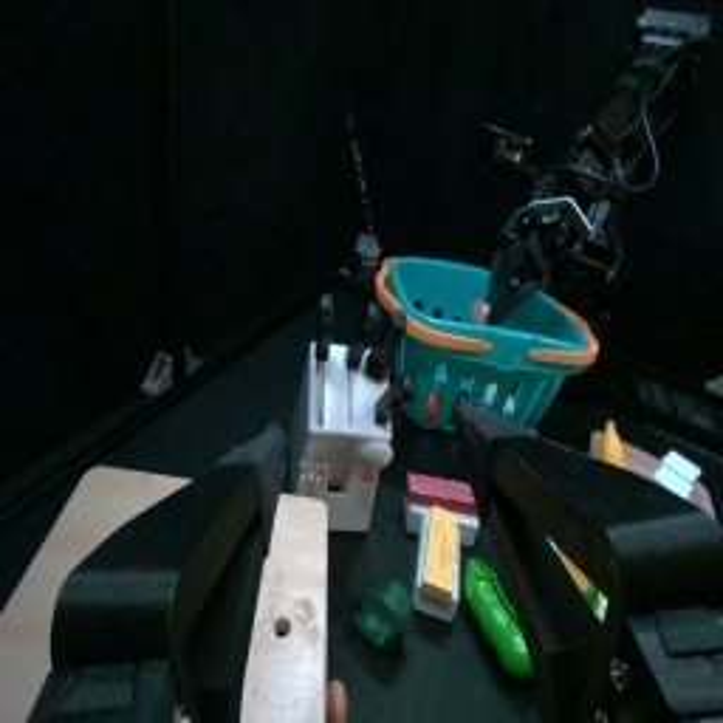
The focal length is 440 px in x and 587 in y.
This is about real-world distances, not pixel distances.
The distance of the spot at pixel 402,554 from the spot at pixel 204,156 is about 38.8 cm.
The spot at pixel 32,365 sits 37.1 cm from the camera.
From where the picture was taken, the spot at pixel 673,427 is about 69.3 cm away.
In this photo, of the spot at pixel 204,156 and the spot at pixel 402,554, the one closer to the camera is the spot at pixel 402,554.
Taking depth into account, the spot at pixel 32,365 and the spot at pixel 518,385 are 50.0 cm apart.
